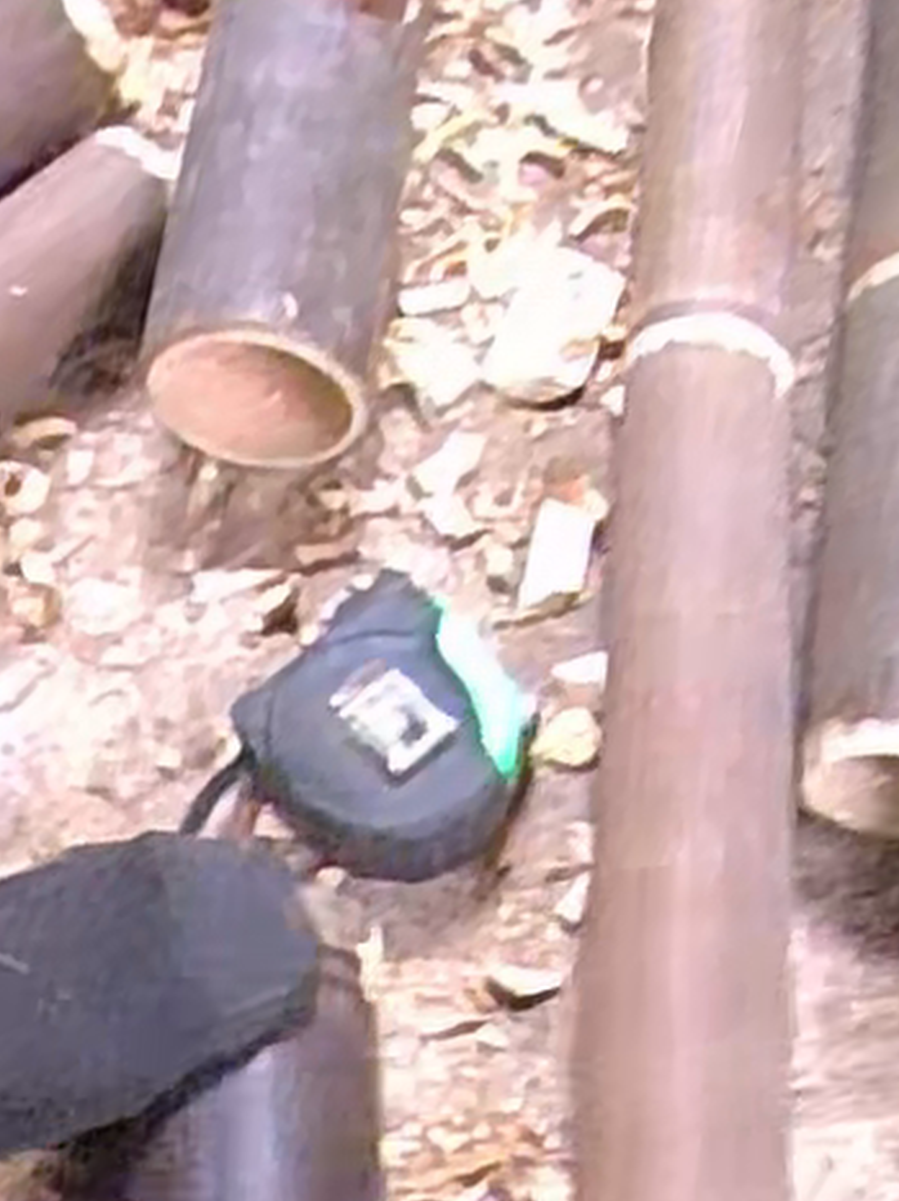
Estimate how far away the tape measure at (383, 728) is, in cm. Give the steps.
Edges: (304, 647), (494, 845)
Actual size ≈ 8.3 cm
Size in the image = √((494 − 304)² + (845 − 647)²) = 274 px
Focal length ≈ 1840 px
Depth = focal length × actual size ÷ size in the image = 1840 × 8.3 ÷ 274 = 55.7 cm
